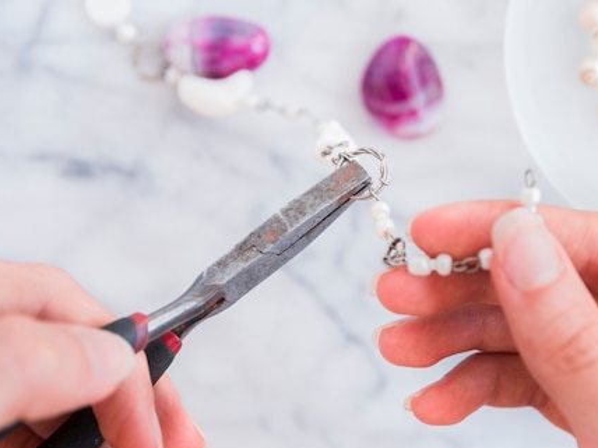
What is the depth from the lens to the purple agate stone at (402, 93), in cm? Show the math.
Edge pixels: (402, 35), (402, 138)
Physical size across the view ≈ 2.7 cm
Size in the image = 138 - 35 = 103 px
Focal length ≈ 1280 px
Distance = focal length × physical size / size in the image = 1280 × 2.7 / 103 = 33.6 cm
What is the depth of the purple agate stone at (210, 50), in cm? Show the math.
Edge pixels: (163, 46), (270, 46)
Physical size across the view ≈ 2.8 cm
Size in the image = 270 - 163 = 107 px
Distance = focal length × physical size / size in the image = 1280 × 2.8 / 107 = 33.5 cm
